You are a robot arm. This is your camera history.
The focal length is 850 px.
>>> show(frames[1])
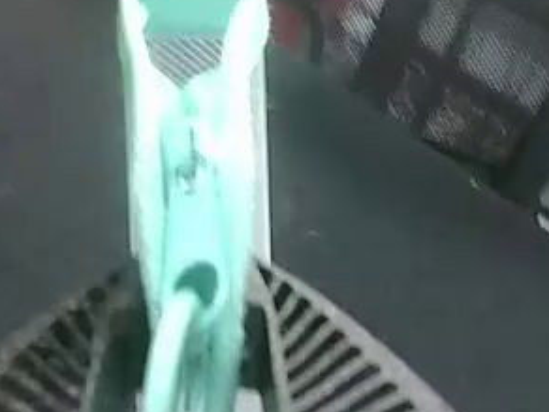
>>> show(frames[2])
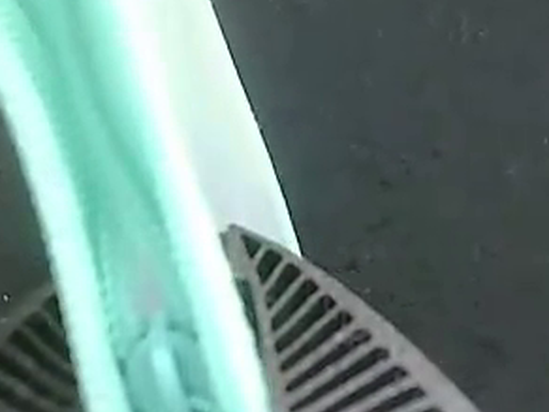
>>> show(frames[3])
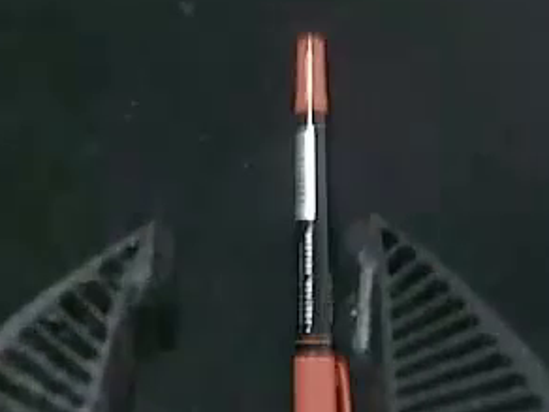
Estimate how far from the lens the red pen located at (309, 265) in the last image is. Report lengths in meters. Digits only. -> 0.260
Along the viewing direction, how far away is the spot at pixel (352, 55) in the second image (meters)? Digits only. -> 0.334
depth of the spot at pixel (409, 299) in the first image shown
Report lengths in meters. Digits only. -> 0.410
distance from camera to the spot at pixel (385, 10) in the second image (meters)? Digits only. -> 0.348
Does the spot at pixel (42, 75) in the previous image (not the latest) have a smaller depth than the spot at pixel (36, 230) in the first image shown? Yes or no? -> yes
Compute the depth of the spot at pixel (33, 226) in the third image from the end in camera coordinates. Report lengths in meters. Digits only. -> 0.373
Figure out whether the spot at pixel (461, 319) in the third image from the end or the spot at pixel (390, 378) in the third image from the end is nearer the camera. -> spot at pixel (390, 378) in the third image from the end
